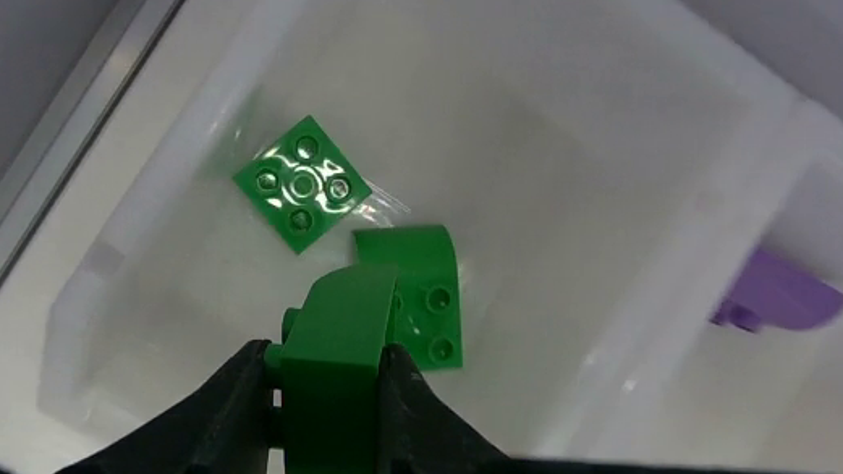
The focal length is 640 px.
The forward distance from the fingertips along the approach axis to the green lego at (301, 180) is 78 millimetres.
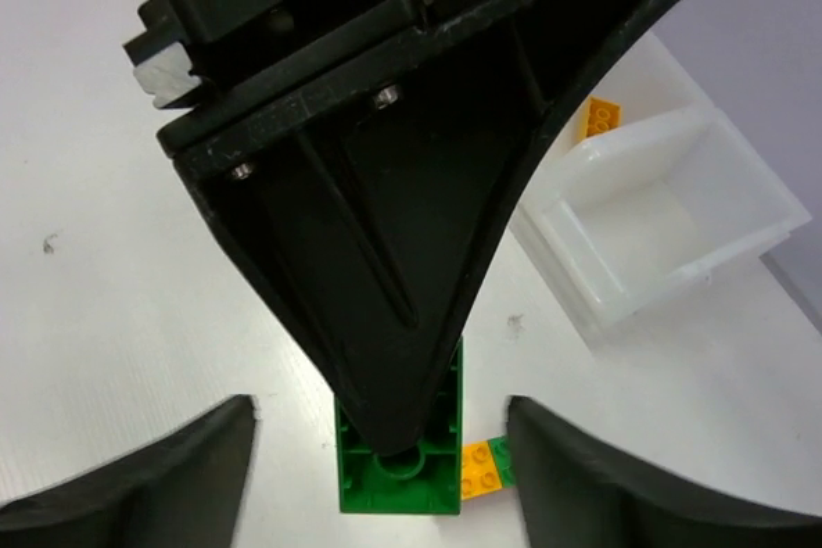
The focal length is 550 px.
The forward distance from the fingertips along the approach axis to the orange-yellow brick at (480, 468) is 77 millimetres.
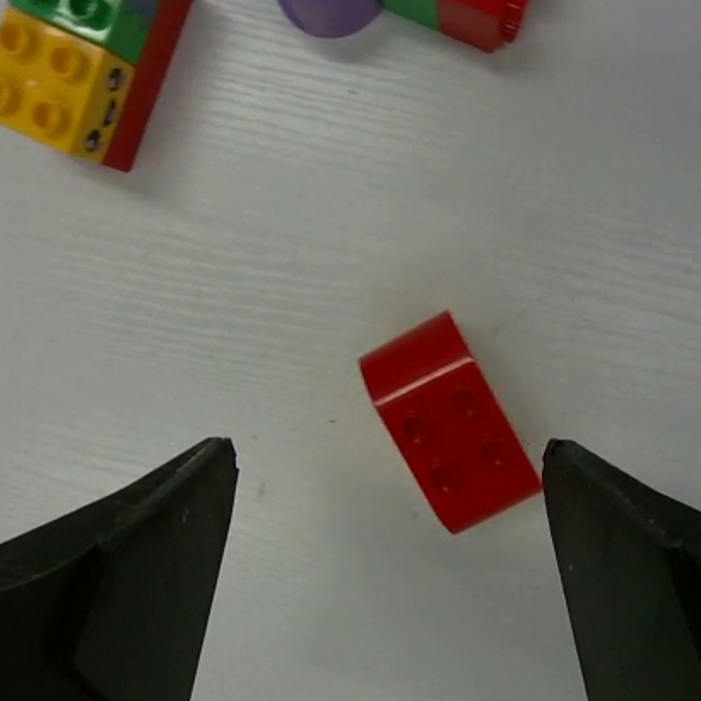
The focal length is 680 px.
The forward distance from the fingertips along the approach axis to the red lego at (438, 409) is 31 millimetres.
